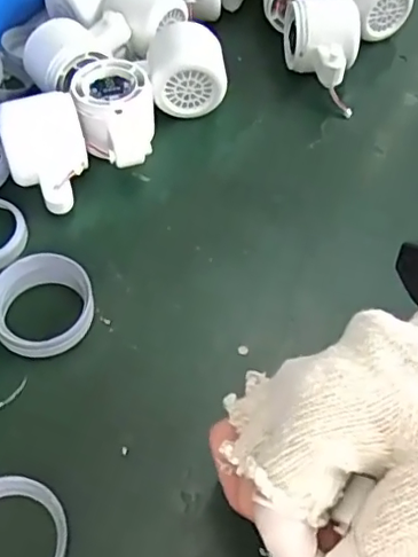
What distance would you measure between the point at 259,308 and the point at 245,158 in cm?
13.0

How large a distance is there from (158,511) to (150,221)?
7.45 inches

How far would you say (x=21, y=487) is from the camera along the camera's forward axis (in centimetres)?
32.2

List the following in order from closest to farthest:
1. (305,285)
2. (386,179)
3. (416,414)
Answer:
(416,414), (305,285), (386,179)

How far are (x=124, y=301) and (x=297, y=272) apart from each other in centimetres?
11.4

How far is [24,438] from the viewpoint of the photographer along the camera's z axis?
13.58 inches

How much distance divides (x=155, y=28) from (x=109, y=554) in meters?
0.389

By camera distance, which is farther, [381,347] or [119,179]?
[119,179]

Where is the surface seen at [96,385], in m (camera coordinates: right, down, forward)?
(-0.064, 0.060, 0.367)

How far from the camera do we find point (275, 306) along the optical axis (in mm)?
401

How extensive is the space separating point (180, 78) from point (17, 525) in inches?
12.32

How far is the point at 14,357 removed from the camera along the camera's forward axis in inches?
14.69

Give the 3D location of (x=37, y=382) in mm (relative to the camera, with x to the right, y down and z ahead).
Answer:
(-97, 58, 365)

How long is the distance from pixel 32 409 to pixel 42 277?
8.1cm

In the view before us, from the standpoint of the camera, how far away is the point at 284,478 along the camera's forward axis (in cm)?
23.1

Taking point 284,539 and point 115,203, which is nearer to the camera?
point 284,539

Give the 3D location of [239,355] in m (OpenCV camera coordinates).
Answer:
(0.018, 0.045, 0.380)

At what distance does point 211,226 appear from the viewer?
43.5cm

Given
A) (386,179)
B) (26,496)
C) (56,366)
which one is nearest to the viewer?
(26,496)

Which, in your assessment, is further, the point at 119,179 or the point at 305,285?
the point at 119,179

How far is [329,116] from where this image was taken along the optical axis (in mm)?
502

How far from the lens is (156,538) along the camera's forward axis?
0.317 meters

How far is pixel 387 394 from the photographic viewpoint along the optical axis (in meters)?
0.232
